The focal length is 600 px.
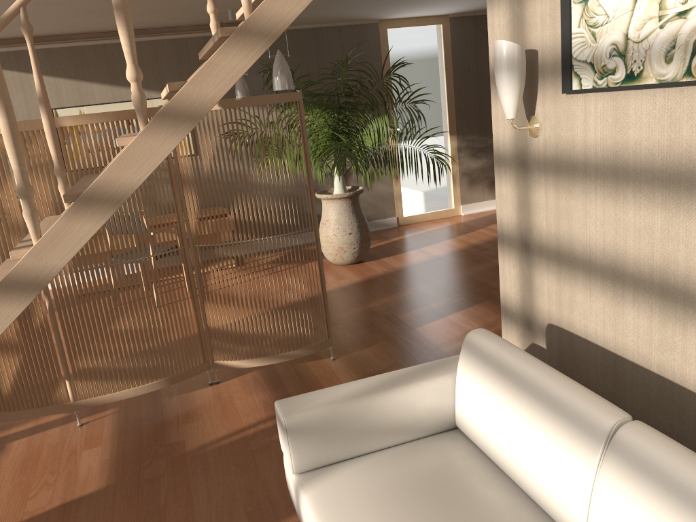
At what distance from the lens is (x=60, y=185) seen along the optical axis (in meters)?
2.90

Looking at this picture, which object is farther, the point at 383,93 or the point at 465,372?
the point at 383,93

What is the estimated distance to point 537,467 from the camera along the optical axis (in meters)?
1.70

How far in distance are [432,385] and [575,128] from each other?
1.01 m

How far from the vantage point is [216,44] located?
7.87 ft

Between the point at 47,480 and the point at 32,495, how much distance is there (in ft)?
0.36

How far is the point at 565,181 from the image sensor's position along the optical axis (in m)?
2.13

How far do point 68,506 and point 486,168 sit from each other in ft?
20.6

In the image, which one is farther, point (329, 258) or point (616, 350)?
point (329, 258)

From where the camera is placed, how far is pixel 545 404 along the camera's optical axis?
1693 millimetres

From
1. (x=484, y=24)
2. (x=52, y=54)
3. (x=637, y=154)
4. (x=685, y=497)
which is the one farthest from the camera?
(x=484, y=24)

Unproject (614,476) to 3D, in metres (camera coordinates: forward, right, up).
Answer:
(1.43, 0.63, -0.51)

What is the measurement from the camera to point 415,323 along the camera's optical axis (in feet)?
14.0

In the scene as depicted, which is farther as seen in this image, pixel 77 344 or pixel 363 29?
pixel 363 29

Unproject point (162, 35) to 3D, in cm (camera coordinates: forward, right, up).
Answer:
(612, -189, 229)

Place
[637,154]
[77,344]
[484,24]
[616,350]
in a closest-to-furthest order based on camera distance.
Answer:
1. [637,154]
2. [616,350]
3. [77,344]
4. [484,24]

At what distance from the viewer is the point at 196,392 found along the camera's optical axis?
3.57 metres

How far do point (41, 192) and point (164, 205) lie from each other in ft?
11.7

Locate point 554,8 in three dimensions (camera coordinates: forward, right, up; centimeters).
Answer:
(202, 69, 84)

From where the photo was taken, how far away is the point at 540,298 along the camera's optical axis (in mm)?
2405

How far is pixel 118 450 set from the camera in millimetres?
3030

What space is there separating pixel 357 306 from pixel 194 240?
1671mm

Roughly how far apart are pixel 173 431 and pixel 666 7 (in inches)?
111
